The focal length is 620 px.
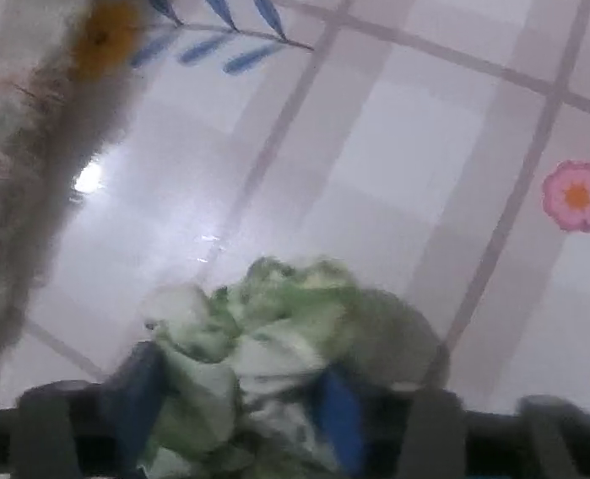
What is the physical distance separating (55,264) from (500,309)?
0.524ft

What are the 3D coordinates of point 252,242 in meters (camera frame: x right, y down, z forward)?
(-0.014, 0.001, 0.212)

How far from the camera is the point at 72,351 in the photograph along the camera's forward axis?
8.71 inches

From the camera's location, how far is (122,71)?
0.785ft

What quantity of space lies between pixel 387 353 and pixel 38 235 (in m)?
0.139

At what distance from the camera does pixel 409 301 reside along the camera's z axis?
0.193 meters

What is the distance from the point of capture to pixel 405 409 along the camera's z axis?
0.305 ft

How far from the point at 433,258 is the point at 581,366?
0.057 metres

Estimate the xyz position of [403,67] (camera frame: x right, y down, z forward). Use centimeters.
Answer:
(3.8, -5.8, 20.9)

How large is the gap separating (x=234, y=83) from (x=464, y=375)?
0.129 m

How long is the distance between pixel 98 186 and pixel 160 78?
4.8 centimetres

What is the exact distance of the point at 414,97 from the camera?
206 millimetres

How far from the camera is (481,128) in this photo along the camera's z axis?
0.647 ft

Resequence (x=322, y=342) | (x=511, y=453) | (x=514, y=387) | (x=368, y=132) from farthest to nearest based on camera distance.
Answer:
(x=368, y=132)
(x=514, y=387)
(x=322, y=342)
(x=511, y=453)

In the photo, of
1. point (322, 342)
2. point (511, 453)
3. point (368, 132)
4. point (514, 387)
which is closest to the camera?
point (511, 453)

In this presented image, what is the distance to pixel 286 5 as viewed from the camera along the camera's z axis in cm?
22.7

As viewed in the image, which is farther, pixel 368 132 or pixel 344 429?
pixel 368 132

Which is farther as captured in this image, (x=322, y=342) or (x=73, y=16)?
(x=73, y=16)

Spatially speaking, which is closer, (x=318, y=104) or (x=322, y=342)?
(x=322, y=342)

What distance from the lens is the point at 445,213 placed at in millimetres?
196

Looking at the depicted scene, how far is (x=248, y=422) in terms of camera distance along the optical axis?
0.399 feet

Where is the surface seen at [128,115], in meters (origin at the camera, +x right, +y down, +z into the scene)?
(-0.063, -0.048, 0.235)

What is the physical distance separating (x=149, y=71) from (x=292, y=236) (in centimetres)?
8.9
